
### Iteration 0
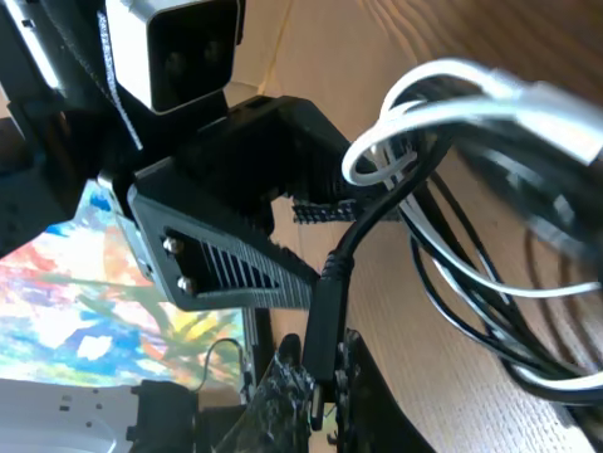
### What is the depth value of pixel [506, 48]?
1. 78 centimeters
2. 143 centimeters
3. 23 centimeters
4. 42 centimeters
3. 23 centimeters


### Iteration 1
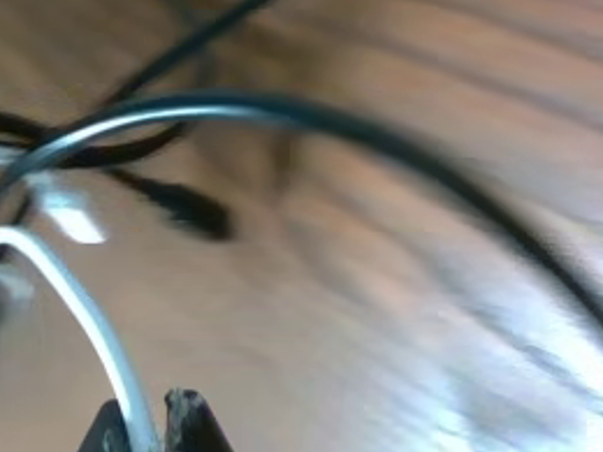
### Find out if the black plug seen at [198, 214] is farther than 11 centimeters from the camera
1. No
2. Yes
2. Yes

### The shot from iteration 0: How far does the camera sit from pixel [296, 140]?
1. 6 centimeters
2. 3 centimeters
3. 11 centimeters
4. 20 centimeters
4. 20 centimeters

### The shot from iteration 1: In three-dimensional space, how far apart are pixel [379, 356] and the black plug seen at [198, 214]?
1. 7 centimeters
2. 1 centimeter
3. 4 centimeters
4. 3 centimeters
1. 7 centimeters

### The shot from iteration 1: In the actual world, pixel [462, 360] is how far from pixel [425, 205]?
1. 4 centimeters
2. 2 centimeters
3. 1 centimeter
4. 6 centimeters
1. 4 centimeters

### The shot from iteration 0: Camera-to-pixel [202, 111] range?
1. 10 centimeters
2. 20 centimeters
2. 20 centimeters

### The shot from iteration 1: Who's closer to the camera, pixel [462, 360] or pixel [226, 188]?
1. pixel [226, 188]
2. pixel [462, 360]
2. pixel [462, 360]

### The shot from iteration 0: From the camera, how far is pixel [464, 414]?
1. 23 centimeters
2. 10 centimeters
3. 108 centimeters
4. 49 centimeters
1. 23 centimeters

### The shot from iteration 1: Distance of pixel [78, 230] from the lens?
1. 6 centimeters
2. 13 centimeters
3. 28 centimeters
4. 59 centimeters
3. 28 centimeters

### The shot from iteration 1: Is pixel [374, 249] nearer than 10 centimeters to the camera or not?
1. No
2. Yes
1. No

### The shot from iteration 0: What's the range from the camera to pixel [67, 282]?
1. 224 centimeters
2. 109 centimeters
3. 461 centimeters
2. 109 centimeters

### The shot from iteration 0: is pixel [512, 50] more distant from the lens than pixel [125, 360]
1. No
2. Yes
1. No

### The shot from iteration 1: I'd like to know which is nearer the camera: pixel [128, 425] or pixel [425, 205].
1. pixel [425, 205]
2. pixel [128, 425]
2. pixel [128, 425]

